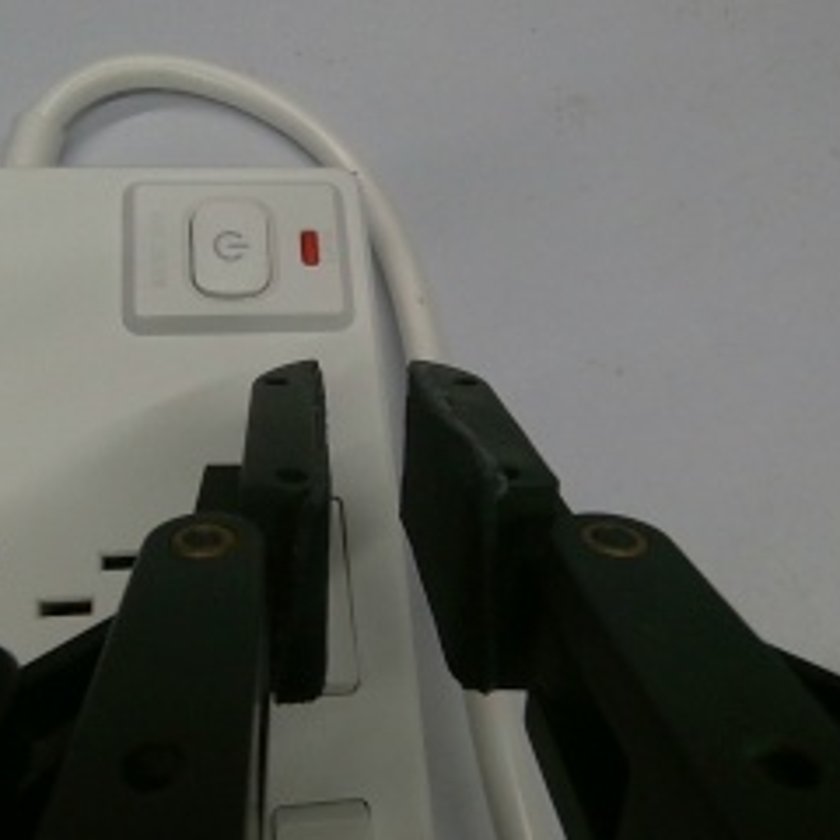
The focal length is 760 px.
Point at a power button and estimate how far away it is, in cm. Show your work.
Pixel: (232, 218)
Edges: (190, 248), (267, 248)
Size in the image = 267 - 190 = 77 px
Physical size ≈ 1.3 cm
Depth = focal length · physical size / size in the image = 760 · 1.3 / 77 = 12.8 cm
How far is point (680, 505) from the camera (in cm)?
15.2
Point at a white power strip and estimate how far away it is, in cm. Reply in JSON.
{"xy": [92, 295], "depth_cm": 12.7}
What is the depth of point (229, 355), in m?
0.13
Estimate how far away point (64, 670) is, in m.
0.07
